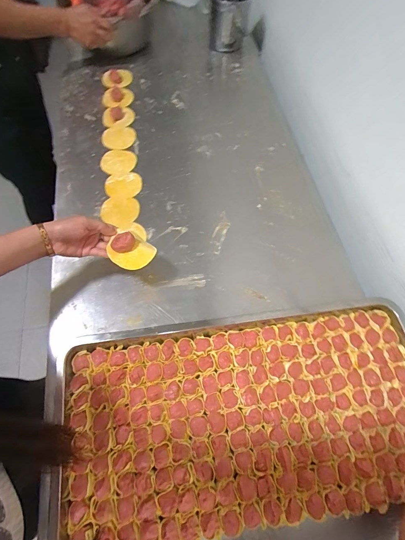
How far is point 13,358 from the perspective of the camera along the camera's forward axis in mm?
1206

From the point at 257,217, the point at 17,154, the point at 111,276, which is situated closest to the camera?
the point at 111,276

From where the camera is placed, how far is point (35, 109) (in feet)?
2.995

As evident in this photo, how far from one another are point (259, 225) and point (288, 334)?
24.9cm

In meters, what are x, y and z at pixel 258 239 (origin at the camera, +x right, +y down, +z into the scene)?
(0.116, -0.063, 0.636)

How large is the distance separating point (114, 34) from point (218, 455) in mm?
999

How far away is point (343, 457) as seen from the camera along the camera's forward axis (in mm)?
439

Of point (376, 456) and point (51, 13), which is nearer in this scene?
point (376, 456)

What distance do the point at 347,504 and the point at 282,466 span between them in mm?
92

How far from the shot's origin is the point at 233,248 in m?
0.624

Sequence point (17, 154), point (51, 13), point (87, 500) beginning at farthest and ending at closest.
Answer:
point (17, 154), point (51, 13), point (87, 500)

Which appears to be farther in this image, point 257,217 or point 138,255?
point 257,217

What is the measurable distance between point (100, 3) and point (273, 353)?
944mm

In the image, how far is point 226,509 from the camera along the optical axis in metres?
0.407

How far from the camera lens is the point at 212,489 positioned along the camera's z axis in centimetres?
41.5

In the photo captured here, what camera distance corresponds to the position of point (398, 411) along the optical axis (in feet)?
1.550

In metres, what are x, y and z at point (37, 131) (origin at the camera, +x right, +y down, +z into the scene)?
(-0.555, -0.464, 0.977)

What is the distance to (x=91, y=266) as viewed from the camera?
57.9cm

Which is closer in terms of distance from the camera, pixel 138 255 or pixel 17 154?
pixel 138 255

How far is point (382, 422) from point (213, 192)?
52.5 cm

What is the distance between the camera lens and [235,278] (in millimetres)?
594

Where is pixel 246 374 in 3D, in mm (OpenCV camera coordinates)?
(70, 169, 486)

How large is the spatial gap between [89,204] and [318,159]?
0.601 metres
